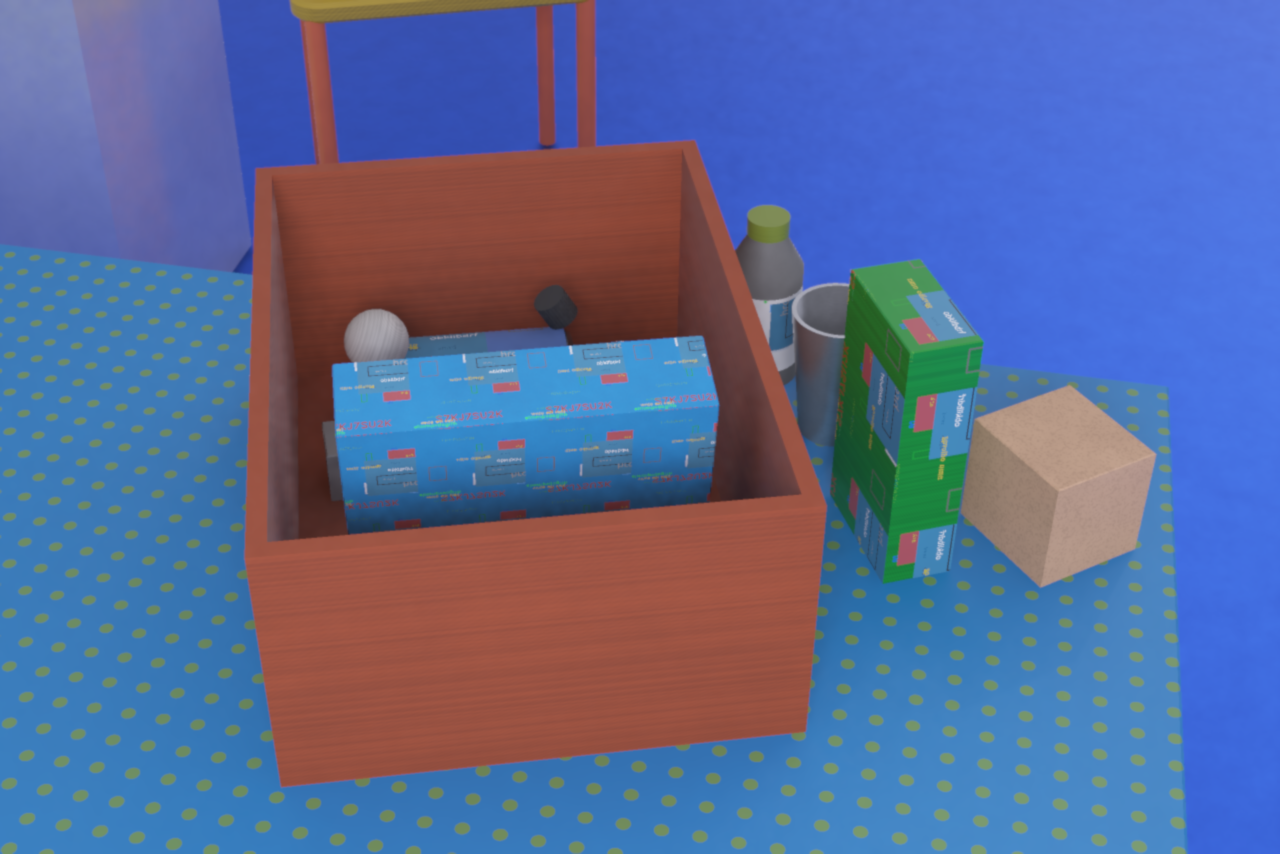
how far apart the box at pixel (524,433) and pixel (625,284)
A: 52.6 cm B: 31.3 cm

B

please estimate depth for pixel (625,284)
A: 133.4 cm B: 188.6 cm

A

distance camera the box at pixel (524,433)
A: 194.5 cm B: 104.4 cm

B

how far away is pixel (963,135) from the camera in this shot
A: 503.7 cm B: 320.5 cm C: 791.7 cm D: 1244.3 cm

B

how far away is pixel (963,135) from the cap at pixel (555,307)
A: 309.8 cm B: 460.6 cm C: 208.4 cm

C

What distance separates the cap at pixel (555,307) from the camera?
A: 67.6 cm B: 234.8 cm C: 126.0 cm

C

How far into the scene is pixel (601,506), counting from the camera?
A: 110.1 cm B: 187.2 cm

A

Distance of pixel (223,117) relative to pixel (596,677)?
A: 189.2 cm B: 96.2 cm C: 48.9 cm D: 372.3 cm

A

